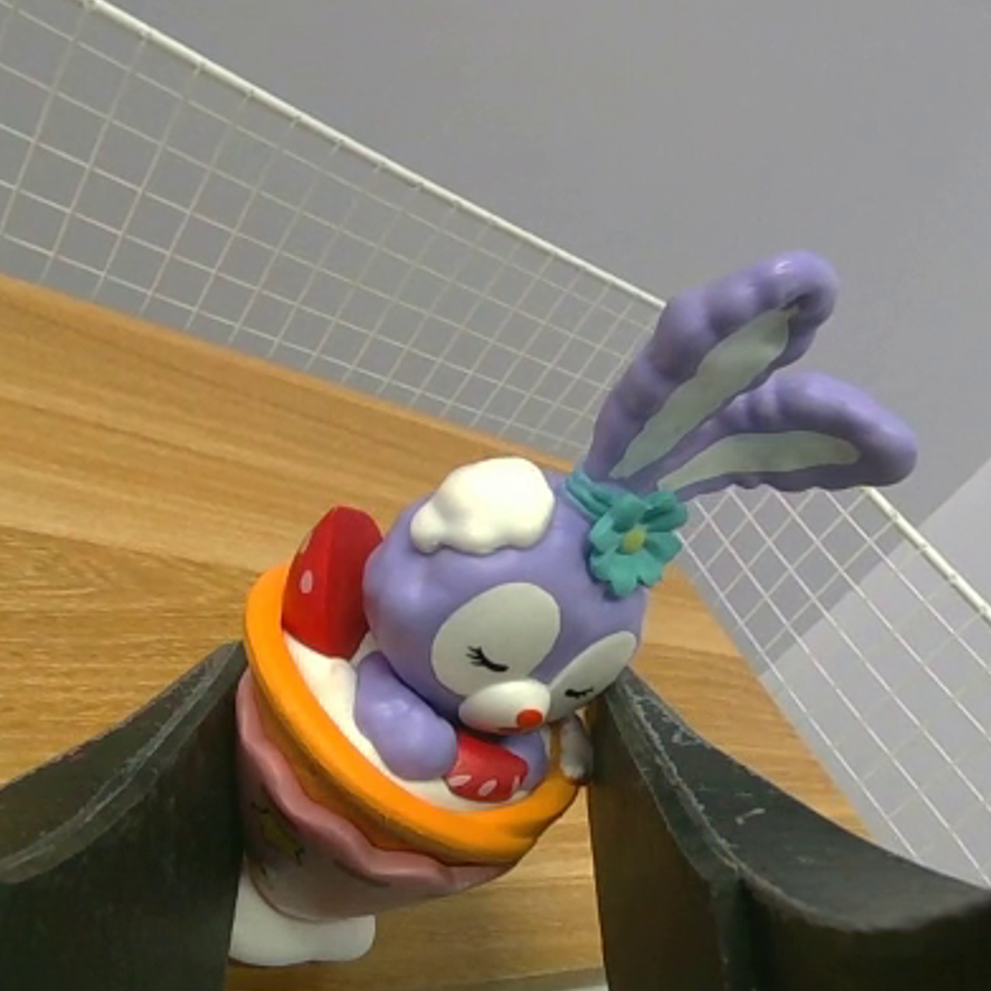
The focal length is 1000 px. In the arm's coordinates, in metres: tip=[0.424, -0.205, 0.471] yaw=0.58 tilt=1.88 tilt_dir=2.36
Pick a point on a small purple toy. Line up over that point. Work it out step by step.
Small purple toy: pixel (411, 736)
Where the gripper would land: (302, 837)
Gap right in the picture ≈ -0.009 m (as if seen from straight overhead; perspective puts the point's pixel right of the landing spot)
Gap up in the picture ≈ -0.035 m (as if seen from straight overhead; perspective puts the point's pixel above the landing spot)
Picture right, in the arm's axes = (cos(yaw), sin(yaw)) = (cos(0.58), sin(0.58)) = (0.836, 0.548)
Picture up, in the arm's axes = (-sin(yaw), cos(yaw)) = (-0.548, 0.836)
Move = gap right × picture right + gap up × picture up = -0.009 × (0.836, 0.548) + (-0.035) × (-0.548, 0.836) = (0.012, -0.034) m
Goal = tip + move = (0.424, -0.205) + (0.012, -0.034) = (0.436, -0.239) m
Length of the move = √(0.012² + (-0.034)²) = 0.036 m
Lined up to begin with (within 0.02 m)? 0.036 ≥ 0.02, so no
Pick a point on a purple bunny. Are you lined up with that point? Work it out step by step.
Purple bunny: pixel (508, 584)
Where the gripper would land: (302, 837)
Gap right in the picture ≈ -0.009 m (as if seen from straight overhead; perspective puts the point's pixel right of the landing spot)
Gap up in the picture ≈ -0.029 m (as if seen from straight overhead; perspective puts the point's pixel above the landing spot)
Picture right, in the arm's axes = (cos(yaw), sin(yaw)) = (cos(0.58), sin(0.58)) = (0.836, 0.548)
Picture up, in the arm's axes = (-sin(yaw), cos(yaw)) = (-0.548, 0.836)
Move = gap right × picture right + gap up × picture up = -0.009 × (0.836, 0.548) + (-0.029) × (-0.548, 0.836) = (0.008, -0.029) m
Goal = tip + move = (0.424, -0.205) + (0.008, -0.029) = (0.432, -0.234) m
Length of the move = √(0.008² + (-0.029)²) = 0.030 m
Lined up (within 0.02 m)? 0.030 ≥ 0.02, so no
